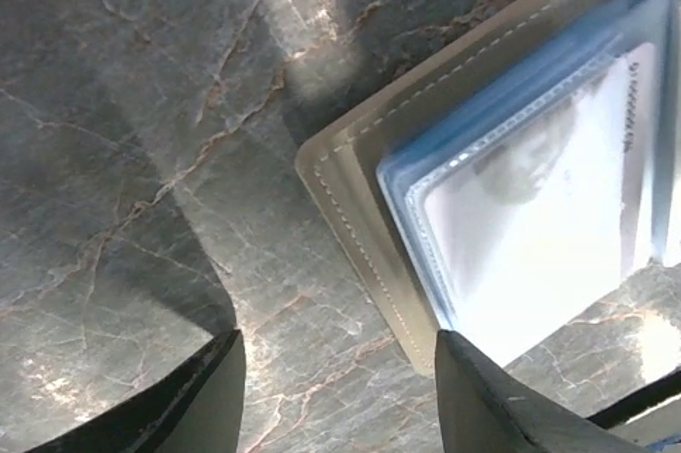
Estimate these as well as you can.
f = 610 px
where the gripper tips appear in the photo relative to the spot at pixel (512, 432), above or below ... above
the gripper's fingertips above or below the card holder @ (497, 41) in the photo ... below
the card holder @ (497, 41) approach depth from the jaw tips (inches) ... 1
